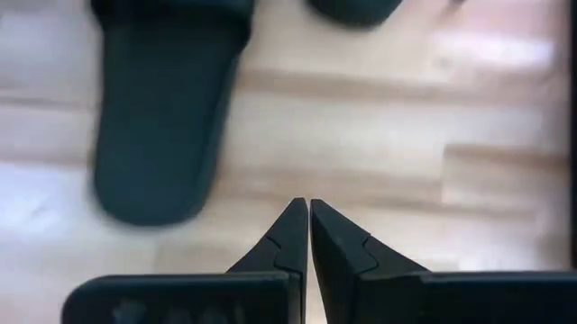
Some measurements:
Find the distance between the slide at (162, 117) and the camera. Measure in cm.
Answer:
Approx. 20.8 cm.
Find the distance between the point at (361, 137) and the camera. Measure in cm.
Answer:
Approx. 22.3 cm.
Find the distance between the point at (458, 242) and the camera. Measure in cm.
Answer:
Approx. 21.7 cm.
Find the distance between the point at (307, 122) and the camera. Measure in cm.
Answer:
Approx. 22.2 cm.
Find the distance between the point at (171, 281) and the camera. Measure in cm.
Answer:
Approx. 3.5 cm.
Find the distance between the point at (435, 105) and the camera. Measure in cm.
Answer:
Approx. 22.6 cm.
